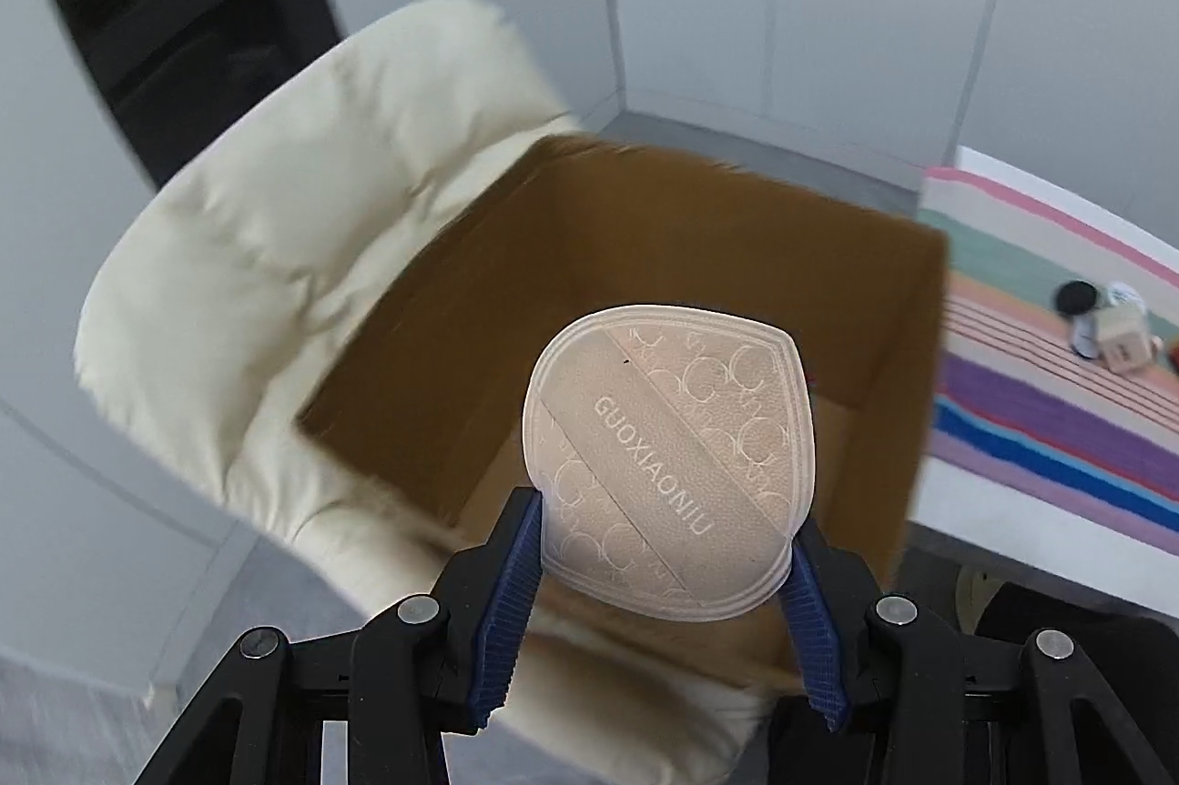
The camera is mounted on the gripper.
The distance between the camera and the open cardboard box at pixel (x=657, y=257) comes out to 44.7 centimetres.
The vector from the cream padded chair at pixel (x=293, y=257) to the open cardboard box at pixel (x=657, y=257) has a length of 30.4 centimetres.
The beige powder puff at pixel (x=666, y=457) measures 6.0 centimetres across.
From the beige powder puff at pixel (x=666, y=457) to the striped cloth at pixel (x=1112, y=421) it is 54.5 centimetres.
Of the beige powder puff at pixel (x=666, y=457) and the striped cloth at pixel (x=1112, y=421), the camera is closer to the beige powder puff.
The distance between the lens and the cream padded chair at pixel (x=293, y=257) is 38.5 centimetres.
